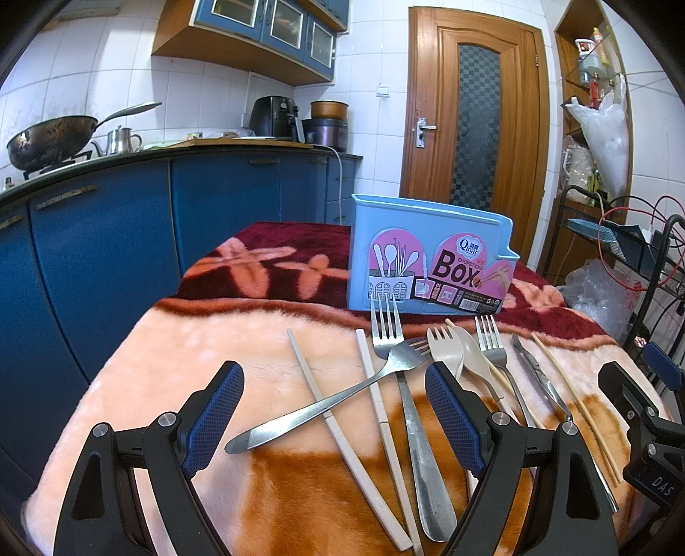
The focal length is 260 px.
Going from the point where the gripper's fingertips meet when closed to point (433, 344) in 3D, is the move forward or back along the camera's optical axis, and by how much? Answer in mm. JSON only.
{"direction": "forward", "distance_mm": 63}

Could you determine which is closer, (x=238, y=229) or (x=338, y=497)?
(x=338, y=497)

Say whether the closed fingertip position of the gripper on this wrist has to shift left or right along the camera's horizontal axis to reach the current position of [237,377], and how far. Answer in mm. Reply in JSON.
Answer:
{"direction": "left", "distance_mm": 42}

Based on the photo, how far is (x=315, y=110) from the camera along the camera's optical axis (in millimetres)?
1260

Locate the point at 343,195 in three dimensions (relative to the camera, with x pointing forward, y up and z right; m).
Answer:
(1.467, 0.566, 0.039)

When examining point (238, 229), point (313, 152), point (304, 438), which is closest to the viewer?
point (304, 438)

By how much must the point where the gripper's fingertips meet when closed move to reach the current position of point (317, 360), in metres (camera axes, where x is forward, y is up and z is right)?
(0.057, -0.015, -0.014)

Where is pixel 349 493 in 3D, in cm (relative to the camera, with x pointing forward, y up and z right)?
(10.3, -9.9, 0.6)

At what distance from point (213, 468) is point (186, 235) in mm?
666

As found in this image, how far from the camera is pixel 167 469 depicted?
0.152ft

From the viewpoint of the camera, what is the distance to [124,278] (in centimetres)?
47.9

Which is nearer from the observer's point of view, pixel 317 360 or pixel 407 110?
pixel 317 360

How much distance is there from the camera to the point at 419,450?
0.410ft

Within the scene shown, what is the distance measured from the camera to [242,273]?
309 mm

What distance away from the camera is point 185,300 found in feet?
0.809

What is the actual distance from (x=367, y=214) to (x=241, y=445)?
0.197 meters

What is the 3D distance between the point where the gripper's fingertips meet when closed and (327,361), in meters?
0.059

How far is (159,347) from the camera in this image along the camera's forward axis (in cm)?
18.2

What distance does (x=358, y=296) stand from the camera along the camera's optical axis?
25.9cm

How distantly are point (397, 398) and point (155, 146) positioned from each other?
1.136 meters

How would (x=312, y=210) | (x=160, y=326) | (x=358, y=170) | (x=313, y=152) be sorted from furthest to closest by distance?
(x=358, y=170)
(x=312, y=210)
(x=313, y=152)
(x=160, y=326)

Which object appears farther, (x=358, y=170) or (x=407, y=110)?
(x=358, y=170)

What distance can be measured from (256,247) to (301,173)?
767mm

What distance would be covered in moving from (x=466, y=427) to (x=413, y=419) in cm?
8.3

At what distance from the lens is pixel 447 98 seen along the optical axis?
3.470 ft

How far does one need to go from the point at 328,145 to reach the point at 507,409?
4.901 feet

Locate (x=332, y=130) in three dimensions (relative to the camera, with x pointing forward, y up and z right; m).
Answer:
(1.278, 0.906, -0.022)
